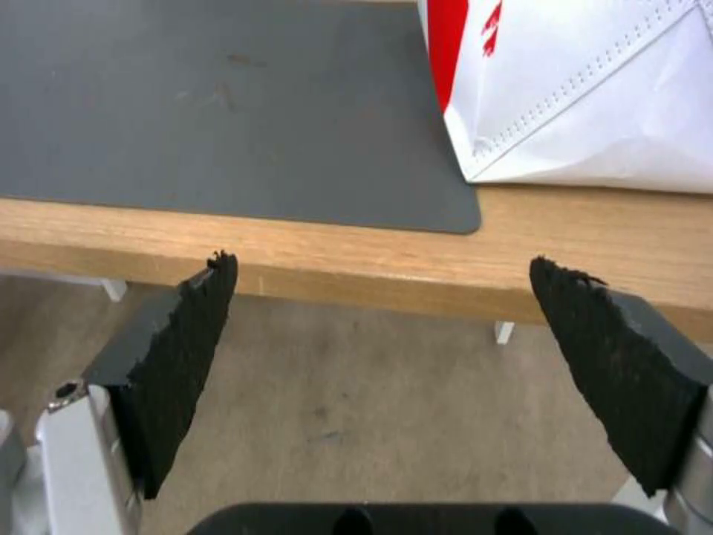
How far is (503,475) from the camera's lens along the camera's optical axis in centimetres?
99.8

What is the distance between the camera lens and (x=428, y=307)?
0.235 meters

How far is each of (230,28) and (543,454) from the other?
1104mm

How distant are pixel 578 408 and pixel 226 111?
3.925ft

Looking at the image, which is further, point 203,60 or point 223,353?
point 223,353

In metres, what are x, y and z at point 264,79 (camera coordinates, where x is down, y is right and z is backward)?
(-0.137, -0.091, -0.347)

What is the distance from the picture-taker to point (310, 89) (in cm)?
33.9

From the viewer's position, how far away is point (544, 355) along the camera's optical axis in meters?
1.193

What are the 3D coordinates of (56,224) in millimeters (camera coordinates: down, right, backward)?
(-25, -225, -264)

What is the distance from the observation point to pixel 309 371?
113.8cm

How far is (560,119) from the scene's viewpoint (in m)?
0.225

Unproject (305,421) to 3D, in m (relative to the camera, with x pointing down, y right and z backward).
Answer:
(0.338, -0.155, -1.059)

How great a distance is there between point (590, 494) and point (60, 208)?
121.0 centimetres

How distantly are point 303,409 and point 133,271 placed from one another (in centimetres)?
87.7

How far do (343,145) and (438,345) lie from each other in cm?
98.3

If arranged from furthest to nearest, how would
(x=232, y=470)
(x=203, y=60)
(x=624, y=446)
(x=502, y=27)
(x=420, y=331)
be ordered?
(x=420, y=331)
(x=232, y=470)
(x=203, y=60)
(x=502, y=27)
(x=624, y=446)

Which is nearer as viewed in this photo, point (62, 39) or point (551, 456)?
point (62, 39)

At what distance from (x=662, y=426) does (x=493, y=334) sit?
3.978 feet

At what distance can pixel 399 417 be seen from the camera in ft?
3.522

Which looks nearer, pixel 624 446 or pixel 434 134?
pixel 624 446

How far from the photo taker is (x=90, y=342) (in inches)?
45.80

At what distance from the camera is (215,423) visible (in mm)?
1047

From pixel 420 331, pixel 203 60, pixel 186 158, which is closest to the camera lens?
pixel 186 158
